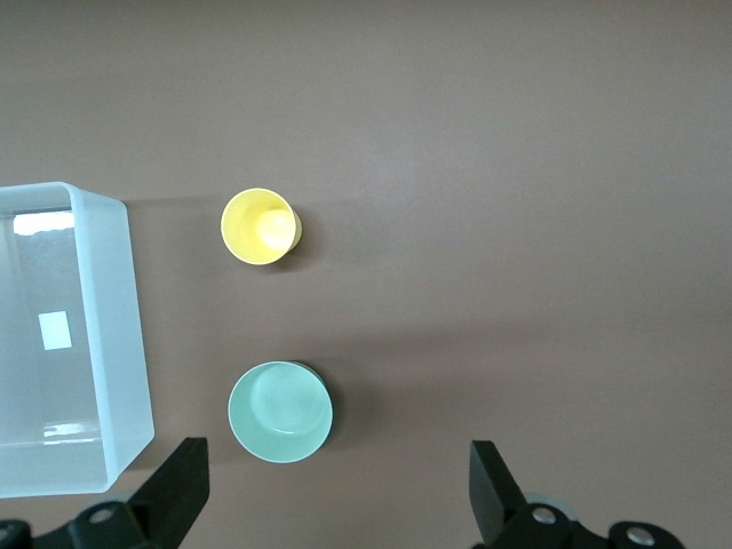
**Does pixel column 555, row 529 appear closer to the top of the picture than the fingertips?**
no

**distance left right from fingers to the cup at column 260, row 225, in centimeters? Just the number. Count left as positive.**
12.0

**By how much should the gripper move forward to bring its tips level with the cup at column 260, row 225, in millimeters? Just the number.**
373

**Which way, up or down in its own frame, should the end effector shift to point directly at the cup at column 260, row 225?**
up

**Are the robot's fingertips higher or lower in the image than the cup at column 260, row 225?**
lower

